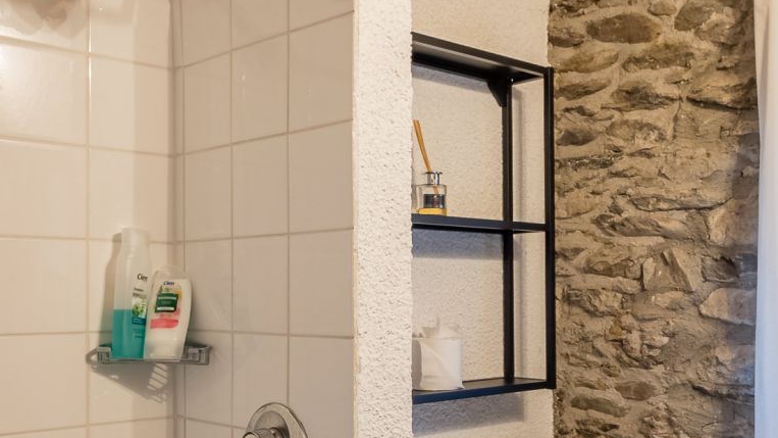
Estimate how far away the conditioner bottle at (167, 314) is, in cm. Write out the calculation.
Endpoints: (170, 270), (160, 362)
Actual span ≈ 15.6 cm
Apparent span = √((170 - 160)² + (362 - 270)²) = 93 px
Focal length ≈ 870 px
Depth = focal length × actual span / apparent span = 870 × 15.6 / 93 = 145.9 cm
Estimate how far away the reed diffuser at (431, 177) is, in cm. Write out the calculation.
Endpoints: (418, 120), (422, 215)
Actual span ≈ 20.6 cm
Apparent span = √((422 - 418)² + (215 - 120)²) = 95 px
Depth = focal length × actual span / apparent span = 870 × 20.6 / 95 = 188.7 cm
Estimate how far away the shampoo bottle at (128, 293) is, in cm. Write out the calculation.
Endpoints: (133, 228), (127, 359)
Actual span ≈ 22.2 cm
Apparent span = √((133 - 127)² + (359 - 228)²) = 131 px
Depth = focal length × actual span / apparent span = 870 × 22.2 / 131 = 147.4 cm
